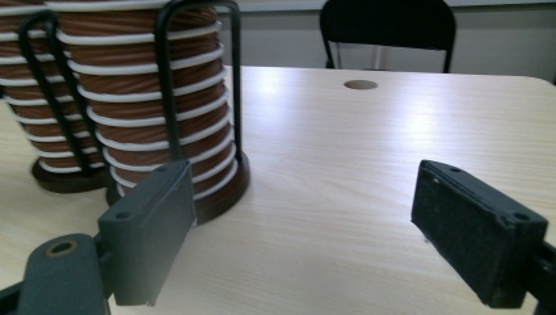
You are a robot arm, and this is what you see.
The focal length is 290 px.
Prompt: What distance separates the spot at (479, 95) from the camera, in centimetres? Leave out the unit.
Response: 36.9

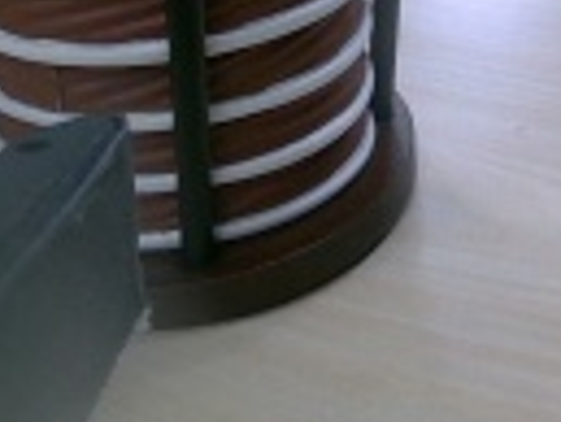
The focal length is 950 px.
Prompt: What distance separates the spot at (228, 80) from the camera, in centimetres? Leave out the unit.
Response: 18.2

